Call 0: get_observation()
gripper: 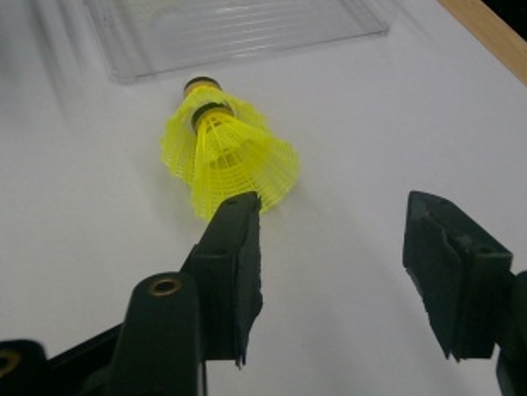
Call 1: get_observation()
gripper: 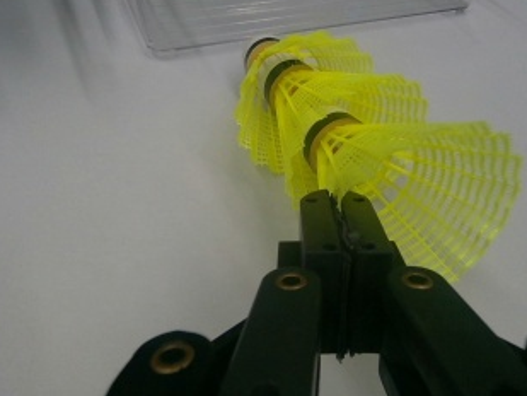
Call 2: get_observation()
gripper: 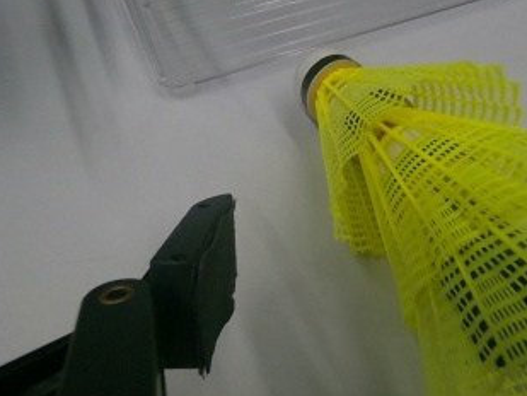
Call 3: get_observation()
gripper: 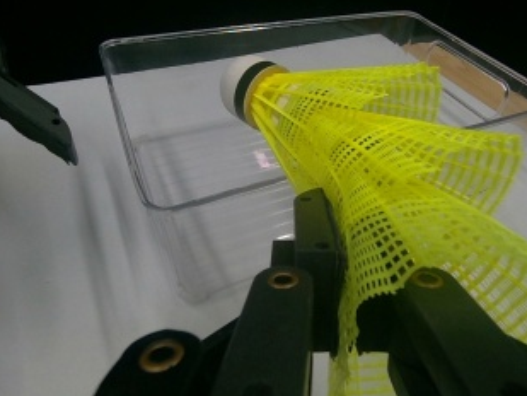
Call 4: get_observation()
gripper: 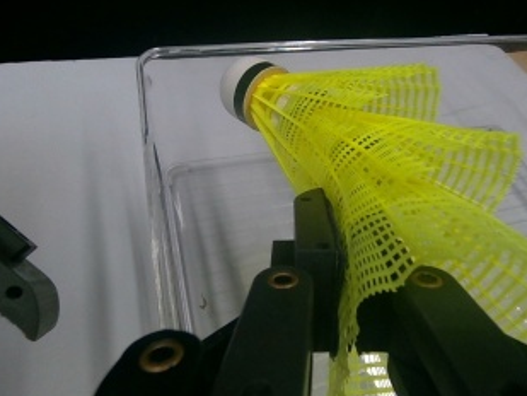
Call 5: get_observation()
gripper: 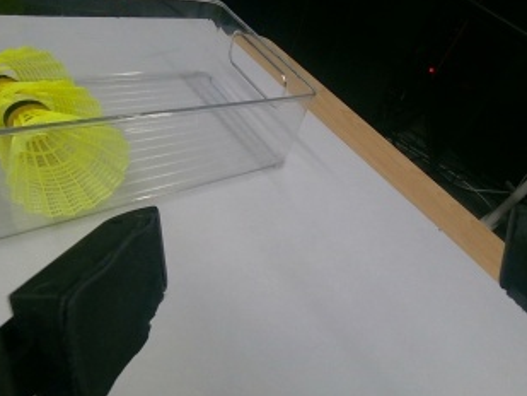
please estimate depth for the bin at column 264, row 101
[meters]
Its depth is about 0.255m.

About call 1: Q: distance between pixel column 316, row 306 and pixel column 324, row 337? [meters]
It's about 0.018m.

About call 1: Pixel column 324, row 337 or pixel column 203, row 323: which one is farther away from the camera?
The more distant is pixel column 203, row 323.

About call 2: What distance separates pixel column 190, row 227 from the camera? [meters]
Approximately 0.085m.

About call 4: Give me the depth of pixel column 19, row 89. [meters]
The depth is 0.243m.

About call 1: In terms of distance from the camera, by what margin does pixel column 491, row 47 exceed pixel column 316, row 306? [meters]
Just about 0.193m.

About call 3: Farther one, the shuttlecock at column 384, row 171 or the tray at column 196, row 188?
The tray is the more distant one.

